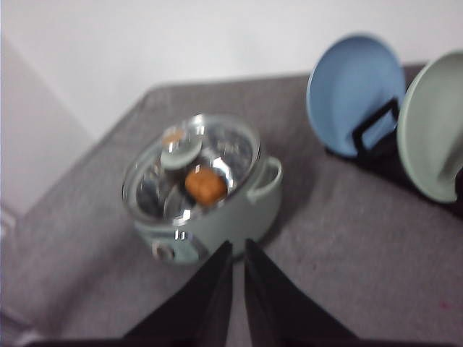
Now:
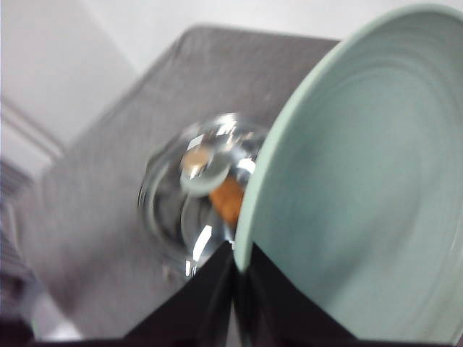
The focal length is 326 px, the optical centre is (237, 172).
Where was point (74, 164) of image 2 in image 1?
[49, 210]
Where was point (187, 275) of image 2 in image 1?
[176, 239]
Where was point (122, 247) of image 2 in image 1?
[106, 264]
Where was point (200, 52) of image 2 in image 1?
[162, 102]
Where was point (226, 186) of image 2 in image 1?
[202, 173]
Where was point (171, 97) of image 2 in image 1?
[140, 138]
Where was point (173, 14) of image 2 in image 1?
[134, 79]
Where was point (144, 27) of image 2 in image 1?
[108, 97]
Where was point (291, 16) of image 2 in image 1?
[236, 60]
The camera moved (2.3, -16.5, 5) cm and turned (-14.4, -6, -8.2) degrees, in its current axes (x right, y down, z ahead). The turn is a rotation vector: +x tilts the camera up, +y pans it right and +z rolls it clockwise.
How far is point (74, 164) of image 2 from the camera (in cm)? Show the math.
In image 1: (49, 210)
Lens distortion: small
With the camera's turn undone = (49, 210) rotated by (14.4, 6, 8.2) degrees = (93, 104)
Disparity in y = 104 - 164 = -60 px
Pixels from centre = 104 - 172 = -68 px
Depth = (focal length * move down - pixels from centre * move ahead) / disparity = (326 * (-16.5) - (-68) * 5) / (-60) = (-5379 - (-340)) / (-60) = -5039 / (-60) = 84.0 cm
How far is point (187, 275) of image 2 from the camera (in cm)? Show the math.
In image 1: (176, 239)
Lens distortion: small
With the camera's turn undone = (176, 239) rotated by (14.4, 6, 8.2) degrees = (209, 149)
Disparity in y = 149 - 275 = -126 px
Pixels from centre = 149 - 172 = -23 px
Depth = (focal length * move down - pixels from centre * move ahead) / disparity = (326 * (-16.5) - (-23) * 5) / (-126) = (-5379 - (-115)) / (-126) = -5264 / (-126) = 41.8 cm
